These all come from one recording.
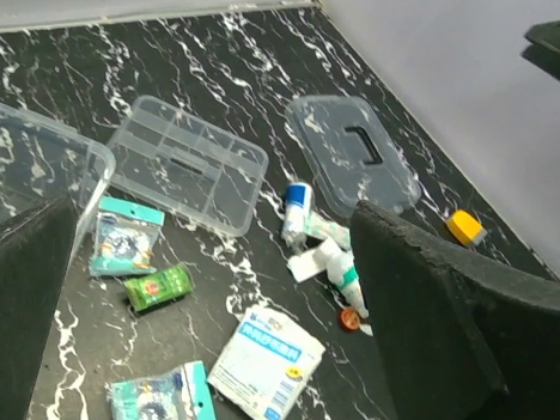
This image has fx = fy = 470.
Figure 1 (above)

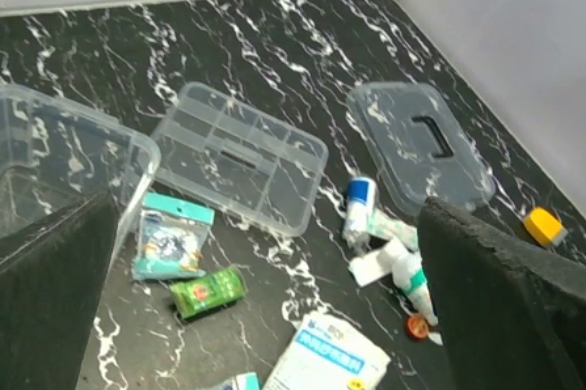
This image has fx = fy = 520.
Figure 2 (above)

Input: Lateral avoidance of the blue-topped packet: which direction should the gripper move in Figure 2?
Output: right
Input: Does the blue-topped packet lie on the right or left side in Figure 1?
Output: left
